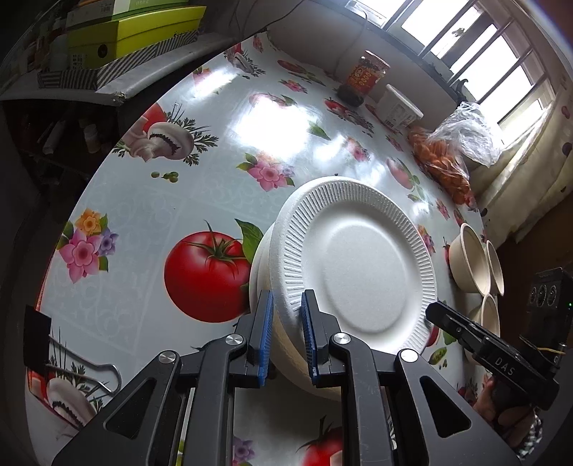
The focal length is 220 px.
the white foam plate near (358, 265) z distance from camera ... 167 millimeters
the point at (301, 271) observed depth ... 139 millimeters
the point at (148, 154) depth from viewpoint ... 163 millimeters
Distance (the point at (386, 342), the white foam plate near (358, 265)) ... 68 millimeters
